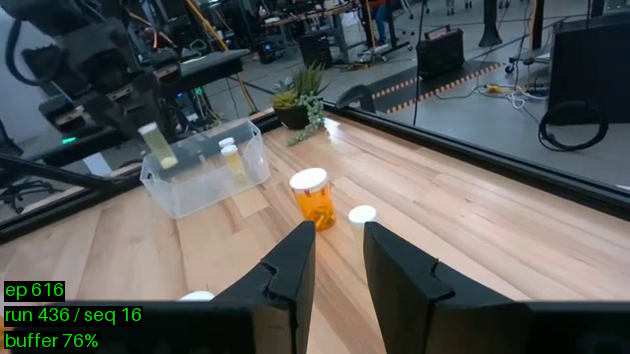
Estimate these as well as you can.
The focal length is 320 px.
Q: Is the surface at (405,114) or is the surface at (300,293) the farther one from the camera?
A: Out of the surface at (405,114) and the surface at (300,293), the one further from the camera is the surface at (405,114).
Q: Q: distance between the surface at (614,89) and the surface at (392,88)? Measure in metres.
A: distance from the surface at (614,89) to the surface at (392,88) is roughly 1.88 metres
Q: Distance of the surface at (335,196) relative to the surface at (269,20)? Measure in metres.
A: The distance separating the surface at (269,20) and the surface at (335,196) is roughly 4.37 metres.
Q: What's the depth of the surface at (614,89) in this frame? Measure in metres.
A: From where the picture was taken, the surface at (614,89) is about 1.73 metres away.
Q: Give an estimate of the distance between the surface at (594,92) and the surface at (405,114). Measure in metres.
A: The direct distance between the surface at (594,92) and the surface at (405,114) works out to 1.23 metres.
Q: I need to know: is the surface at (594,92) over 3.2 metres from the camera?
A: no
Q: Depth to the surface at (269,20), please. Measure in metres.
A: The distance between the lens and the surface at (269,20) is 4.21 metres.
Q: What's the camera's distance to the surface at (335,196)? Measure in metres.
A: The surface at (335,196) lies at roughly 0.46 metres from the camera.
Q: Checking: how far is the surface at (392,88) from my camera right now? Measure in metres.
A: Measured from the camera, the surface at (392,88) is 3.36 metres away.
